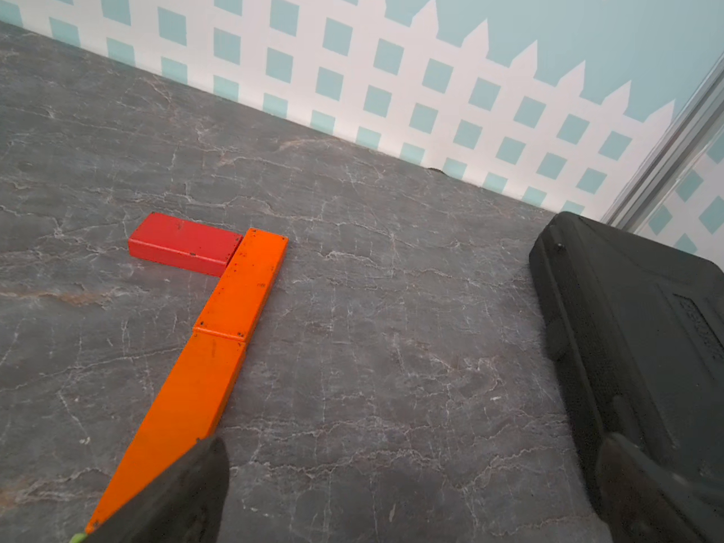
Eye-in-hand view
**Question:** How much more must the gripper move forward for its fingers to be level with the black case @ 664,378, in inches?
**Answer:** roughly 4 in

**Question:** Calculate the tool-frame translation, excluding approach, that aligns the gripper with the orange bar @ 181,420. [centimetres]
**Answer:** left 11 cm, then down 6 cm

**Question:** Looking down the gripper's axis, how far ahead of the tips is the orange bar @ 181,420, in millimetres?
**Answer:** roughly 62 mm

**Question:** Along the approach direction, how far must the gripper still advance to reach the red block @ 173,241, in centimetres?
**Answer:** roughly 16 cm

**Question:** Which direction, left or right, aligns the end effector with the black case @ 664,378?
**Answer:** right

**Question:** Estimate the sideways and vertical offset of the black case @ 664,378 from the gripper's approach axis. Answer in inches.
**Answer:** right 6 in, then down 3 in

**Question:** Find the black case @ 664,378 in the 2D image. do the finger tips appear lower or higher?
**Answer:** lower

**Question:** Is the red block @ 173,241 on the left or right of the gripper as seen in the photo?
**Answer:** left

